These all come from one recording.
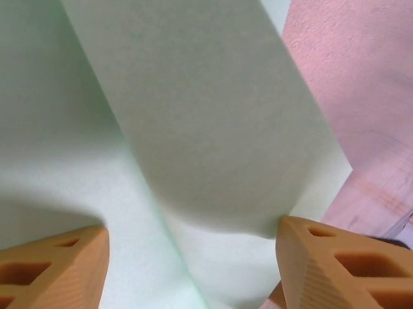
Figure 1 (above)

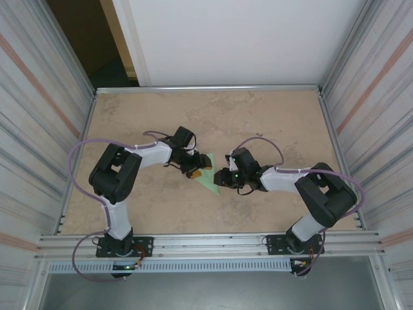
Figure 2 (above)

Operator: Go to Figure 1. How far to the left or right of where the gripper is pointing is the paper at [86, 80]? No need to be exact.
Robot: left by 2 cm
